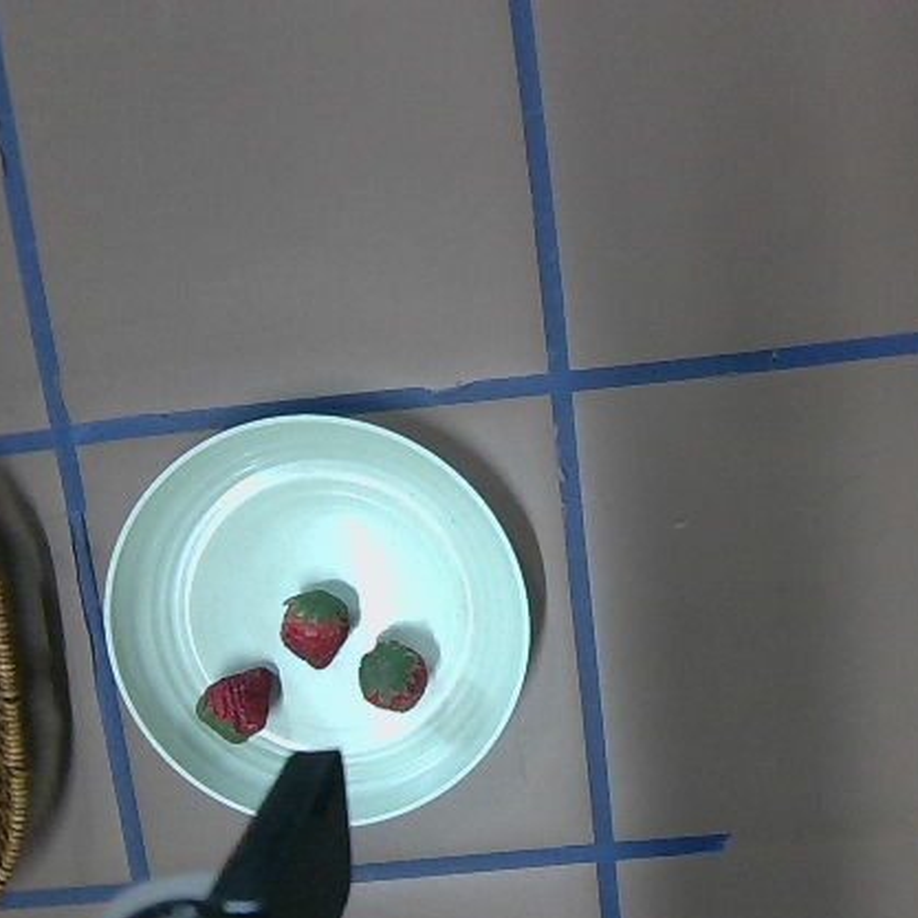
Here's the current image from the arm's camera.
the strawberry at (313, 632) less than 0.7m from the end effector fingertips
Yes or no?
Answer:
Yes.
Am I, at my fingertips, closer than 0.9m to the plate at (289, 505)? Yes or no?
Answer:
Yes.
